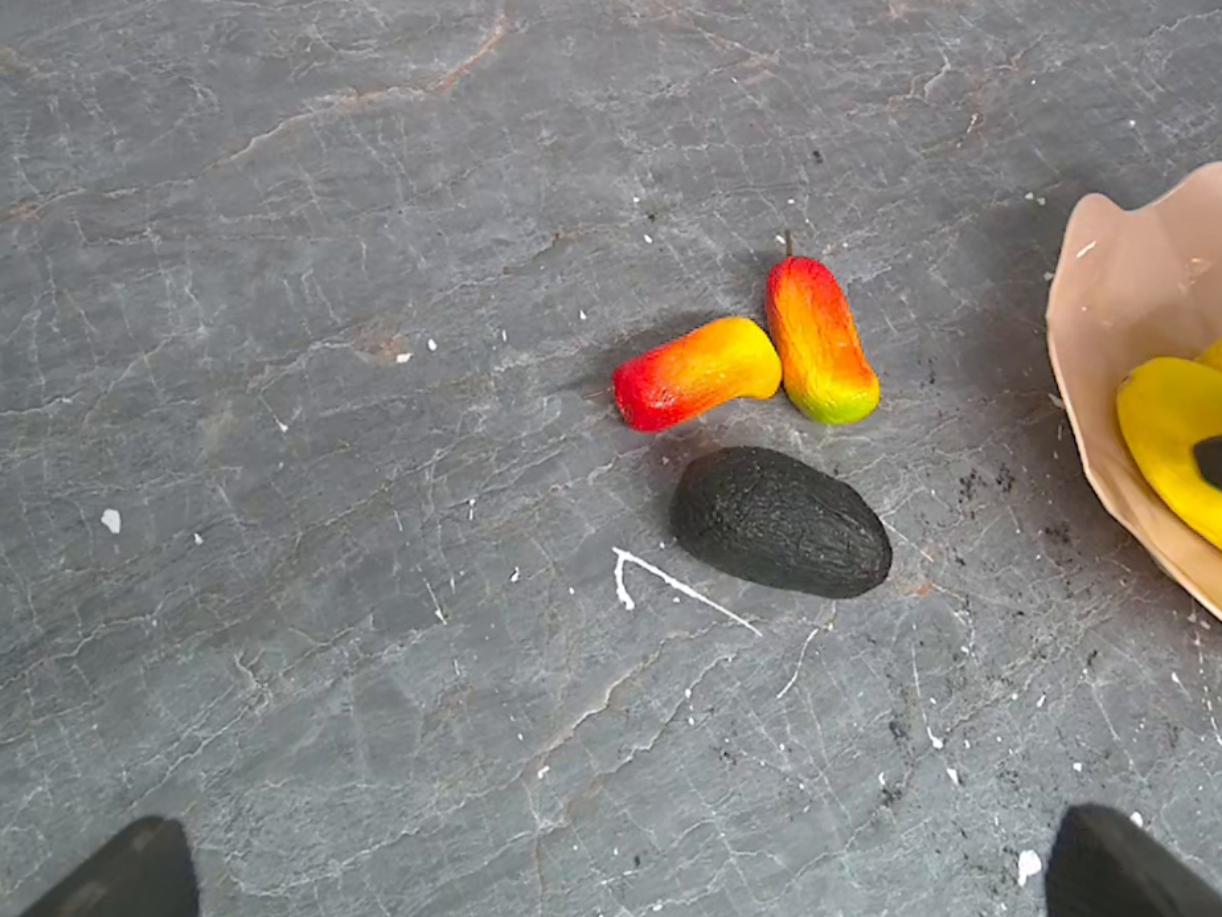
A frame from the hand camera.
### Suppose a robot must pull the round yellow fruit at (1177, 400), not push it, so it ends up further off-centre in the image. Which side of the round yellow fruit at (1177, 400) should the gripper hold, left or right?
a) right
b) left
a)

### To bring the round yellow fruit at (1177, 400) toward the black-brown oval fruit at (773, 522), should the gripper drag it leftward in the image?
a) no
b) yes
b)

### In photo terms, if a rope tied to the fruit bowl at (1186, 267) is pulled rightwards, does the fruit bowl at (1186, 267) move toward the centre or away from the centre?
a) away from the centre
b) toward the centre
a)

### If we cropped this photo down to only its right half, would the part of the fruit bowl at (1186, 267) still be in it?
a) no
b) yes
b)

